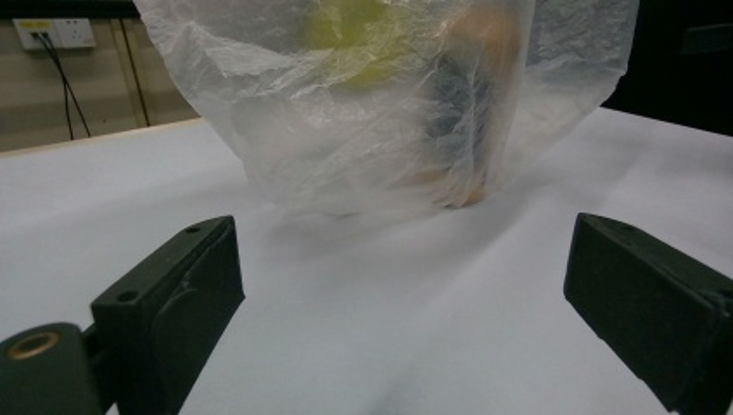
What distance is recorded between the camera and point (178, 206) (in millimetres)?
281

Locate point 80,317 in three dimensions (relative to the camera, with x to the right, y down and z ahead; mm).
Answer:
(-149, 57, 194)

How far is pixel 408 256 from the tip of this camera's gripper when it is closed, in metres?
0.140

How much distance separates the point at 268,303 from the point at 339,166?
8.8 cm

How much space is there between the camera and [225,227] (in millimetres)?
88

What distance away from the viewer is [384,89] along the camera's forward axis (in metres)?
0.212

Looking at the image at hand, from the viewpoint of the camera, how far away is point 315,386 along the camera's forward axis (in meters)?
0.171

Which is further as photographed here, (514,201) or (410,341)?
(514,201)

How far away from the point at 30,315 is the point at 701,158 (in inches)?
23.87

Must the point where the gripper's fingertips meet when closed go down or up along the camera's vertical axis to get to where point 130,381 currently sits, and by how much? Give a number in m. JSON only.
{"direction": "down", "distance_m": 0.021}

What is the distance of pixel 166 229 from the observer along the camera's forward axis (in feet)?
0.847

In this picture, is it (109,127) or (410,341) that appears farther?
(109,127)

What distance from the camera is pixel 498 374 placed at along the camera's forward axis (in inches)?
7.17

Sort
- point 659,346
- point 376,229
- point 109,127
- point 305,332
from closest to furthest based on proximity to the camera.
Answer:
point 659,346 → point 305,332 → point 376,229 → point 109,127

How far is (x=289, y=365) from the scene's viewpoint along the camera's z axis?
0.586 feet

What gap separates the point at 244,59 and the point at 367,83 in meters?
0.066

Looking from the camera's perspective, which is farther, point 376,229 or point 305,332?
point 376,229

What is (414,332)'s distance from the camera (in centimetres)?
19.9

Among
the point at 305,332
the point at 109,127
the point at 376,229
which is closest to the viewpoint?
the point at 305,332

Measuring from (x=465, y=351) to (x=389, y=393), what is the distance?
0.047 metres

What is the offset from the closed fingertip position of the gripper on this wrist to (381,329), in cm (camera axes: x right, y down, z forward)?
(-0.2, 5.7, 8.6)

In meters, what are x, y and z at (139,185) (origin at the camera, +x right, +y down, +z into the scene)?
(-0.184, -0.018, 0.301)

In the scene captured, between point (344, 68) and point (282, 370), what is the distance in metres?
0.157

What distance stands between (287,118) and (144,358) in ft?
0.541

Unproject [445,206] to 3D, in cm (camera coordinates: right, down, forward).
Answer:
(6.3, -0.1, 30.3)

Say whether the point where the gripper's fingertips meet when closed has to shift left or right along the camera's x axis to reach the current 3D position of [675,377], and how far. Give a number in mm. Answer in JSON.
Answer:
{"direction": "right", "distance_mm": 46}

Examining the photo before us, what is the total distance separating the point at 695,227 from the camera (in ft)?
0.986
